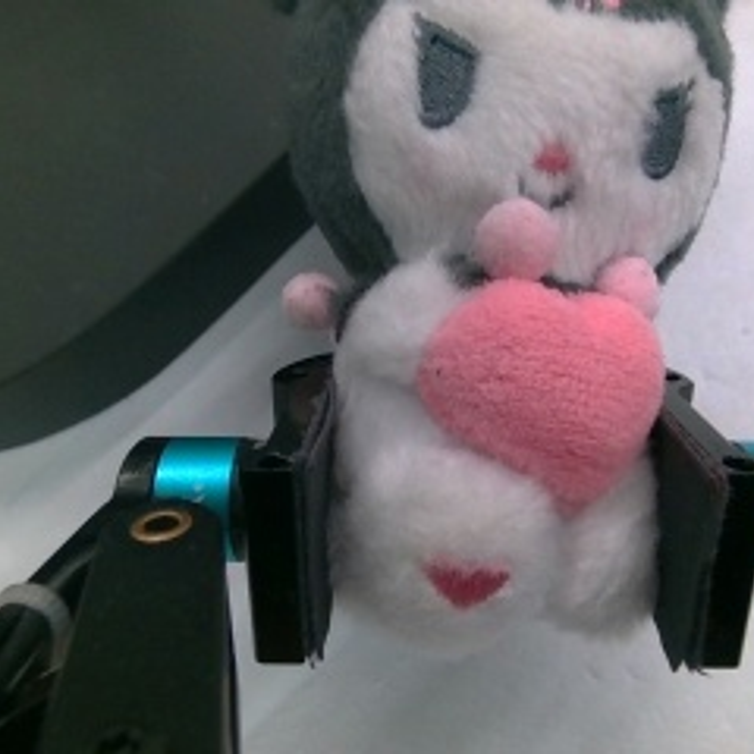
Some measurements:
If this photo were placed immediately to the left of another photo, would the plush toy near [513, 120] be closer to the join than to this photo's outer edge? Yes.
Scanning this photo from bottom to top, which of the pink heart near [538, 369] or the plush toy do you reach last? The plush toy.
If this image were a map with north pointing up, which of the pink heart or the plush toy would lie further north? The plush toy.
